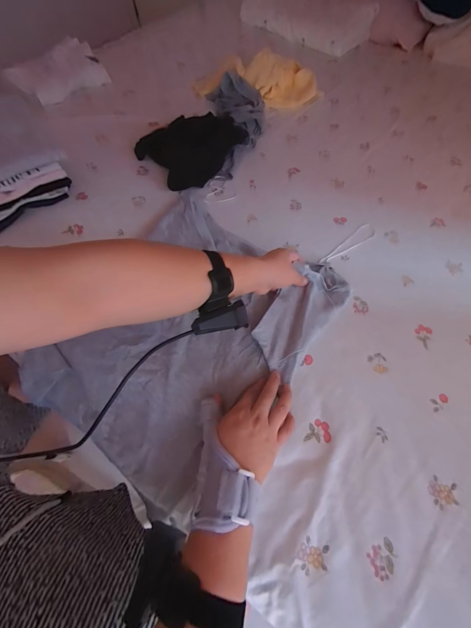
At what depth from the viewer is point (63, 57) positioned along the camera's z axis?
79.2 centimetres

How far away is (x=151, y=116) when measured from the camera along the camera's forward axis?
2.496 ft

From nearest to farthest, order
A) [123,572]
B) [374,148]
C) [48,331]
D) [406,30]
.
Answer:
[48,331], [123,572], [374,148], [406,30]

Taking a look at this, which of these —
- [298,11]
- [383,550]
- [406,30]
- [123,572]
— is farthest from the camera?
[298,11]

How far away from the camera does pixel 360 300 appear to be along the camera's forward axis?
1.619 ft

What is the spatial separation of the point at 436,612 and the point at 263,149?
85.0 cm

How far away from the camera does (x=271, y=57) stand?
0.741 m

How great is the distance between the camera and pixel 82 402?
17.68 inches

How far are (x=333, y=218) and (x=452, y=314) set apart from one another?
0.970 ft

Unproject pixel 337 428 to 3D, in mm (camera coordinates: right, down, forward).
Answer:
(143, 156, 398)

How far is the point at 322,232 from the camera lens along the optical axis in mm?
574

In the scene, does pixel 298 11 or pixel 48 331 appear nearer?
pixel 48 331

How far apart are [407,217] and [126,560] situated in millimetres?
749

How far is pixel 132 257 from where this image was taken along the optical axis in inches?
11.95

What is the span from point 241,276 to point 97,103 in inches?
31.33

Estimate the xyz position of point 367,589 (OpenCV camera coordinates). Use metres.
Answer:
(0.145, 0.294, 0.325)

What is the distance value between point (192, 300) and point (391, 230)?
0.460 meters

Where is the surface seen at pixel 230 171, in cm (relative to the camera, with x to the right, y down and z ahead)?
(-1.0, -34.8, 66.2)

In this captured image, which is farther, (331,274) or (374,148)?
(374,148)

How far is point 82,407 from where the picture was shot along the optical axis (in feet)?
1.482

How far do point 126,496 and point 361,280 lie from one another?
0.554 meters

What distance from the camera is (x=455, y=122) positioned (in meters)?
0.733

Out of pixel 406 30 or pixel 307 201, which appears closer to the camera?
pixel 307 201
